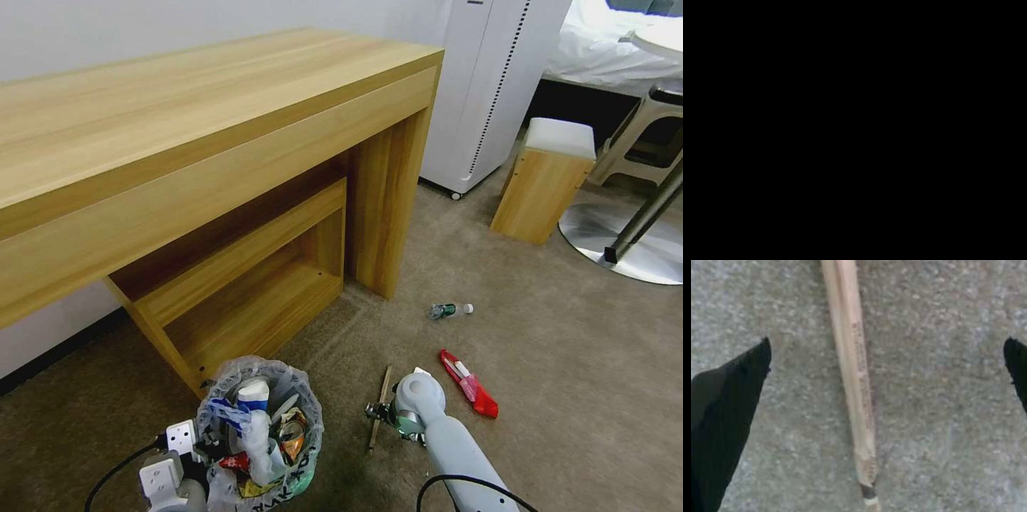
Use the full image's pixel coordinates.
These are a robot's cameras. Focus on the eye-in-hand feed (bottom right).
| line length the wooden stick at (845, 317) to the spot at (891, 343) | 26 millimeters |
| camera depth of the spot at (707, 383) | 91 millimeters |
| the wooden stick at (845, 317) depth value | 134 millimeters |
| the spot at (887, 354) / the spot at (1026, 309) distance | 65 millimeters |
